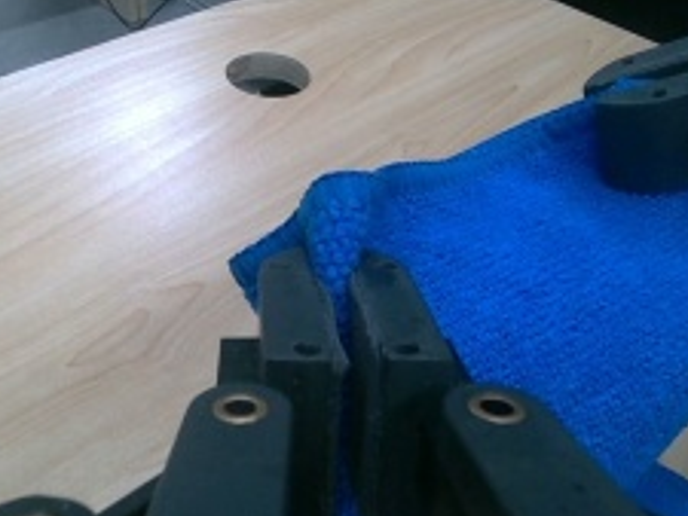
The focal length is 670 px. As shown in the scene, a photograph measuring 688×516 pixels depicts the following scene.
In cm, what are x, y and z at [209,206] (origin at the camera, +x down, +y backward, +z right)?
(-2.4, -29.7, -6.1)

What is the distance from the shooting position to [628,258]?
135 millimetres

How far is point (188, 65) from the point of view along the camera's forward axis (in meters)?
0.379

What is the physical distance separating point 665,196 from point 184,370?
15.8 centimetres

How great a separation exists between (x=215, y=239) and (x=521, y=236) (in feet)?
0.559

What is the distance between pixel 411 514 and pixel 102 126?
0.294 meters

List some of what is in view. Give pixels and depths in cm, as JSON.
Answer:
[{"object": "blue cloth", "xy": [558, 279], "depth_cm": 13.3}]

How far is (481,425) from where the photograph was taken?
6.8 centimetres

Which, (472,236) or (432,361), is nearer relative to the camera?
(432,361)

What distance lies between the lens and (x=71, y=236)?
0.269 m

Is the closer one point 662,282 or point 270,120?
point 662,282

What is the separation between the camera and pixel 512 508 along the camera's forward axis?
0.056 meters

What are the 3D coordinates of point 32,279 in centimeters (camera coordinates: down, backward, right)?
(0.8, -25.0, -12.4)

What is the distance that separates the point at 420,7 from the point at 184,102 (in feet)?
0.681

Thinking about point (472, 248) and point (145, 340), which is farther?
point (145, 340)

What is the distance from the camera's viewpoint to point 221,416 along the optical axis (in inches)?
2.65

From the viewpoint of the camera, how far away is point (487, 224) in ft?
0.452

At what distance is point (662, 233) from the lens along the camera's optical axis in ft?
0.497
